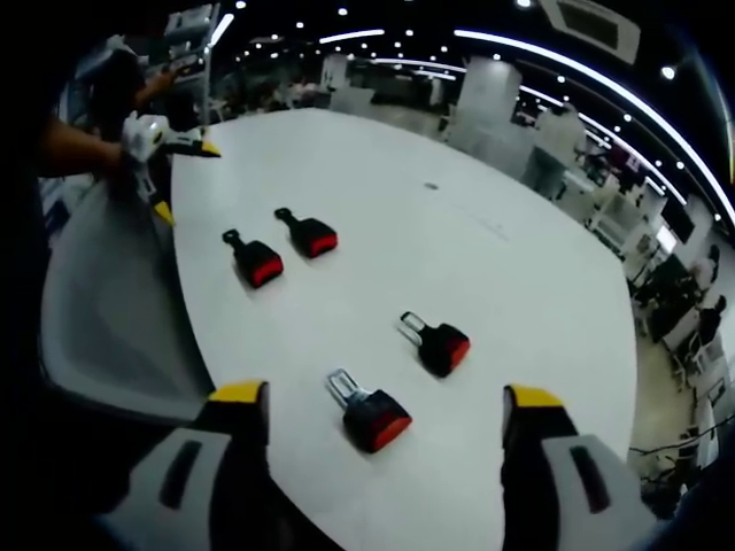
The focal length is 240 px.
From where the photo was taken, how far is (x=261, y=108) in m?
3.230

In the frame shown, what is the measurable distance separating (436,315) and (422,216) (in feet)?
0.815

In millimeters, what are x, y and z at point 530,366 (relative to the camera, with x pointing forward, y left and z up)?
(267, -210, -116)

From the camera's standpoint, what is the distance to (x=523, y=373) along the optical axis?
0.854 ft

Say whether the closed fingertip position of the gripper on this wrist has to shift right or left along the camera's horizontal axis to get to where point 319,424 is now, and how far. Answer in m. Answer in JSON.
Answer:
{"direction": "left", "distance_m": 0.056}

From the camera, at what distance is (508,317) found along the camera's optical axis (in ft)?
1.063

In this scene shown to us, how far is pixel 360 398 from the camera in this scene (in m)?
0.210

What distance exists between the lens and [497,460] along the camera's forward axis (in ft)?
0.592

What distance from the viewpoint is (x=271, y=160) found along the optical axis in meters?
0.617

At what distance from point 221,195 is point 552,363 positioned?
714 millimetres

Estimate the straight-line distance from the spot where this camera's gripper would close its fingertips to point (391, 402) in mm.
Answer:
87

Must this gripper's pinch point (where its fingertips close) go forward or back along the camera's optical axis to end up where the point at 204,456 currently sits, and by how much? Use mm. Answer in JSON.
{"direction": "back", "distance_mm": 78}

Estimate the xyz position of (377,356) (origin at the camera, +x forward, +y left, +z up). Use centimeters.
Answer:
(25.7, -0.2, -8.2)

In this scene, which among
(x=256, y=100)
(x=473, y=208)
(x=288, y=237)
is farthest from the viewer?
(x=256, y=100)

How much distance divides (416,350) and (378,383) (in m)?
0.061

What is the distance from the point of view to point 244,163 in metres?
0.590

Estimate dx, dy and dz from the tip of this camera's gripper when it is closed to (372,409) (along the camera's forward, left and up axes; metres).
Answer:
(0.066, 0.006, -0.050)

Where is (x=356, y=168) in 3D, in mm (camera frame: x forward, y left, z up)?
(623, 52, 315)

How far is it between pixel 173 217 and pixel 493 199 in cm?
84.2

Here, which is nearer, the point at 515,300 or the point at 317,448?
the point at 317,448

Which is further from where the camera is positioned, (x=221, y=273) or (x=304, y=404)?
(x=221, y=273)

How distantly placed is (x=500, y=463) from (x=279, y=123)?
1.527 metres

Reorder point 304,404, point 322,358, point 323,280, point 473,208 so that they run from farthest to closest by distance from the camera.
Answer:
point 473,208 > point 323,280 > point 322,358 > point 304,404

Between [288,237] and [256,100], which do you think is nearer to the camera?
[288,237]

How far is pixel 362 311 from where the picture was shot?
296mm

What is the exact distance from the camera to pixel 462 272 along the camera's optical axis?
0.376m

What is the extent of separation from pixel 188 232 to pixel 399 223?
407mm
